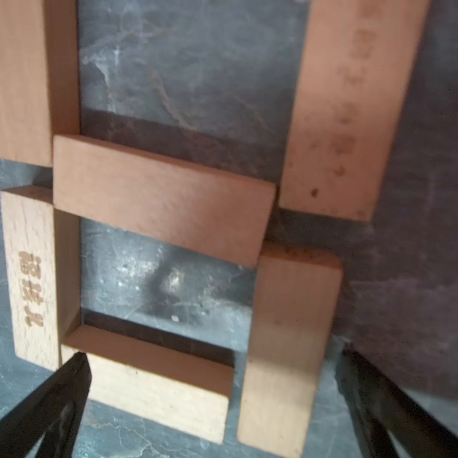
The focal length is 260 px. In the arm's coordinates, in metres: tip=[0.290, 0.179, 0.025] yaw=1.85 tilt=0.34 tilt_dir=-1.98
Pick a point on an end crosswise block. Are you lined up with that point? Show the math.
End crosswise block: pixel (156, 392)
Where the gripper would land: (224, 341)
Error right in the picture ≈ -0.025 m
Error up in the picture ≈ -0.018 m
Picture right, in the arm's axes = (cos(yaw), sin(yaw)) = (cos(1.85), sin(1.85)) = (-0.276, 0.961)
Picture up, in the arm's axes = (-sin(yaw), cos(yaw)) = (-0.961, -0.276)
Move = error right × picture right + error up × picture up = -0.025 × (-0.276, 0.961) + (-0.018) × (-0.961, -0.276) = (0.024, -0.019) m
Goal = tip + move = (0.290, 0.179) + (0.024, -0.019) = (0.314, 0.160) m
Length of the move = √(0.024² + (-0.019)²) = 0.031 m
Lined up (within 0.02 m)? 0.031 ≥ 0.02, so no
